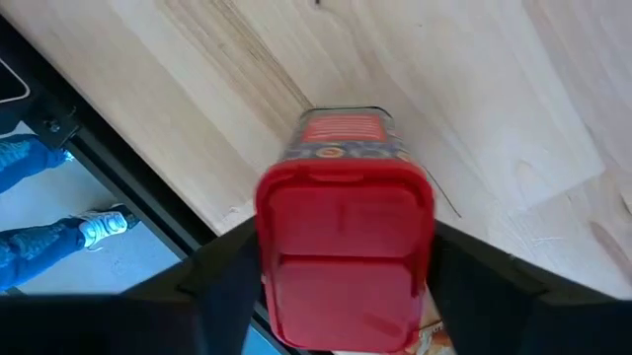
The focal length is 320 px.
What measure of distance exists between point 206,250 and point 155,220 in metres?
0.13

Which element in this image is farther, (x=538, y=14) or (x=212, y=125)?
(x=212, y=125)

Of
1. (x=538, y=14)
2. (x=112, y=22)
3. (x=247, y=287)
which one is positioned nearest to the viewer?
(x=247, y=287)

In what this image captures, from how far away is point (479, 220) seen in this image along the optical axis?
0.17 metres

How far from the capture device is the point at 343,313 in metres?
0.10

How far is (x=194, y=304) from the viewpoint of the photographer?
5.5 centimetres

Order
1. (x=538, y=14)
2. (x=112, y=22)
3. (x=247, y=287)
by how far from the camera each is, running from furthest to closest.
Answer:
(x=112, y=22) > (x=538, y=14) > (x=247, y=287)

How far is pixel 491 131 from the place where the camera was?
0.15 meters

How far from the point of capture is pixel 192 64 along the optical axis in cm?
15.4

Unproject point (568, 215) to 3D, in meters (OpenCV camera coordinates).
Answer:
(0.129, 0.021, 0.161)

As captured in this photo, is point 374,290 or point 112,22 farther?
point 112,22

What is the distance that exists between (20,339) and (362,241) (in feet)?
0.22

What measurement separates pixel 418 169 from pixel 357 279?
3.5 cm

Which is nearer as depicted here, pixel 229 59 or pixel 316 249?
pixel 316 249

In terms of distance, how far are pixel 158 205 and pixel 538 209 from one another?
0.20 meters

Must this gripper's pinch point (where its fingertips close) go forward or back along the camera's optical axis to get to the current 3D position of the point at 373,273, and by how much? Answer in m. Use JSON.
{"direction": "back", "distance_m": 0.021}

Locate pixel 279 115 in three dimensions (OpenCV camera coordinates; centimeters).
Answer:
(-1.7, -2.9, 15.9)

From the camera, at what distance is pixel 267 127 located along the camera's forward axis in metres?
0.16

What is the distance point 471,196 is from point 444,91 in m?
0.06

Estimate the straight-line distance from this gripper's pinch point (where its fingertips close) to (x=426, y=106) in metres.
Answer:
0.08

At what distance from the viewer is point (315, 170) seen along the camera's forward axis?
0.08 meters

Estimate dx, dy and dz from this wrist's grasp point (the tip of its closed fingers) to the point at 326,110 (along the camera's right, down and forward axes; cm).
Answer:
(-0.5, -4.9, 4.4)

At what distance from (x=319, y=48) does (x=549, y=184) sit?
130mm

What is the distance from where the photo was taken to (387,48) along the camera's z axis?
141 millimetres

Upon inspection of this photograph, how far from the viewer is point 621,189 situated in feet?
0.50

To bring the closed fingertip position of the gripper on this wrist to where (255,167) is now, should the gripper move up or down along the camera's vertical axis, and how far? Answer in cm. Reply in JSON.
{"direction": "up", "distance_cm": 2.3}

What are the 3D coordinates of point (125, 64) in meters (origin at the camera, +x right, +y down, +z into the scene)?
(-0.094, -0.055, 0.158)
